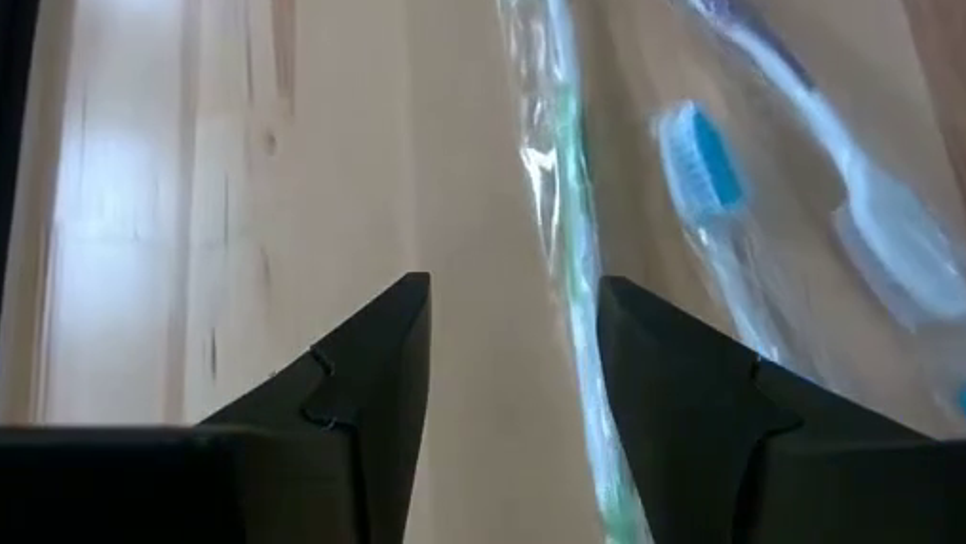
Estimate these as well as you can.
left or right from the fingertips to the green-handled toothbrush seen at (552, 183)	Right
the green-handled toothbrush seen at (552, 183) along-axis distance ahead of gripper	70 mm
